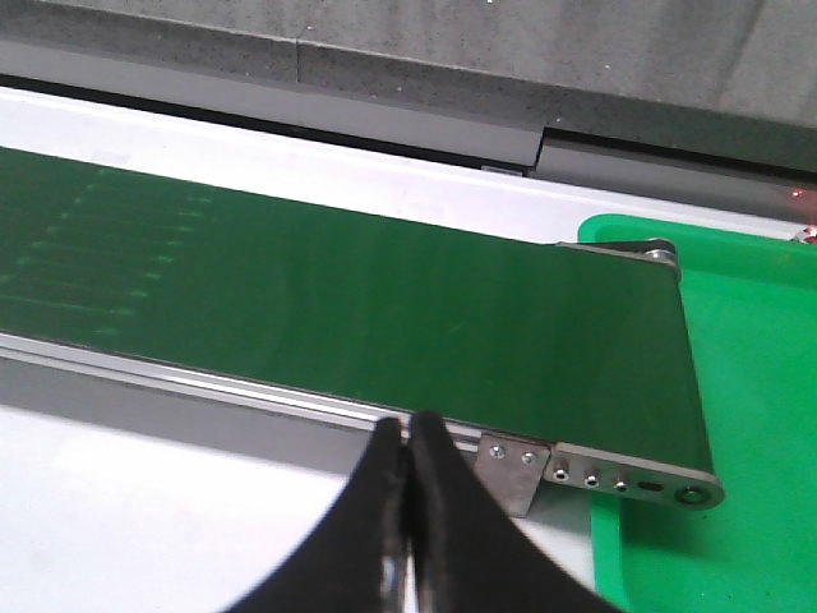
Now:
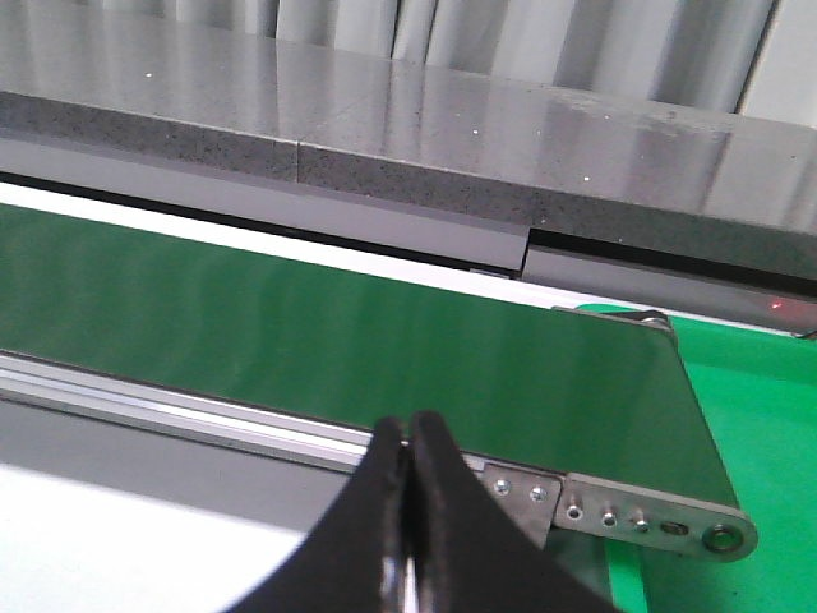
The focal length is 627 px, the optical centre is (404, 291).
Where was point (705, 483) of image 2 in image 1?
[683, 445]
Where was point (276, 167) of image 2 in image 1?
[275, 68]
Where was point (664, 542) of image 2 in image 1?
[641, 495]
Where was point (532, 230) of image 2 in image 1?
[547, 129]
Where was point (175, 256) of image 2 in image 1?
[183, 203]
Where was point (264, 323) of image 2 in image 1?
[276, 284]
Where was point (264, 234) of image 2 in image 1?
[269, 134]
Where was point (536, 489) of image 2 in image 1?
[528, 454]
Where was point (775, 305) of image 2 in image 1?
[796, 193]
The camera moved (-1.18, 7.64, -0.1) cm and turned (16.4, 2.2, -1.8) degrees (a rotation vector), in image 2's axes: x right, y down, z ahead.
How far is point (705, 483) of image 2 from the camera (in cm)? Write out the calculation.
Match in image 1: (683, 445)
Lens distortion: small
Corrected for the turn = (683, 445) rotated by (-16.4, -2.2, 1.8) degrees = (679, 661)
Shift in y = 661 − 483 = 178 px
Pixels from centre = 661 − 291 = 370 px
Depth = (focal length × move down − pixels from centre × move ahead) / shift = (627 × 7.64 − 370 × (-0.1)) / 178 = (4790.28 − (-37)) / 178 = 4827.28 / 178 = 27.1 cm
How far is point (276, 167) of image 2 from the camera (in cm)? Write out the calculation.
Match in image 1: (275, 68)
Lens distortion: small
Corrected for the turn = (275, 68) rotated by (-16.4, -2.2, 1.8) degrees = (262, 251)
Shift in y = 251 − 167 = 84 px
Pixels from centre = 251 − 291 = -40 px
Depth = (focal length × move down − pixels from centre × move ahead) / shift = (627 × 7.64 − (-40) × (-0.1)) / 84 = (4790.28 − 4) / 84 = 4786.28 / 84 = 57.0 cm
